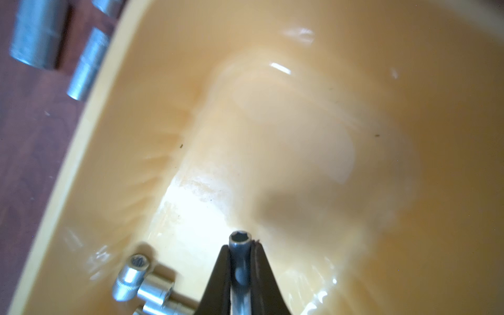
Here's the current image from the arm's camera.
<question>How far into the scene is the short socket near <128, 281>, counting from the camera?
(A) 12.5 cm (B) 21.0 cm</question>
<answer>A</answer>
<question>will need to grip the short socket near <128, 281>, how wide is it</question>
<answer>1.7 cm</answer>
